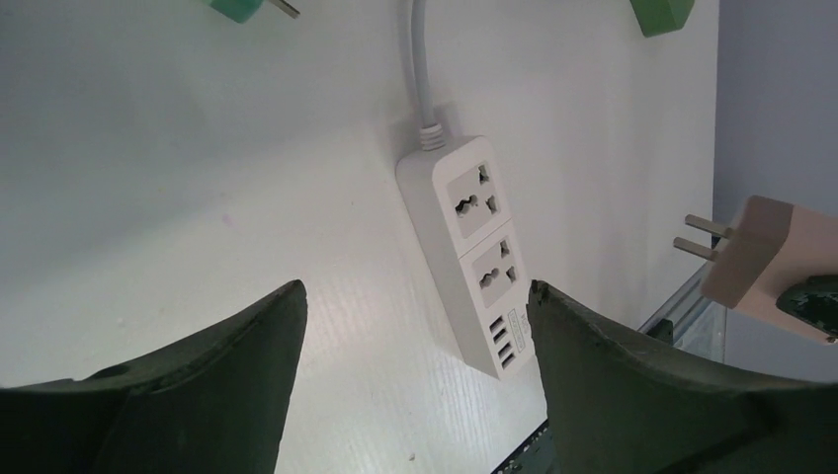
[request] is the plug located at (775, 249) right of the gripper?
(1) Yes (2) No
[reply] 1
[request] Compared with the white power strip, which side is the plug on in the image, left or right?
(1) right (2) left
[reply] 1
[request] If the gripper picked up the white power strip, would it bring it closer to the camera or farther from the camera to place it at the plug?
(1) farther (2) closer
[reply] 2
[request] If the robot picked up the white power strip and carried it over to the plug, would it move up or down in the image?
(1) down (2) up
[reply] 1
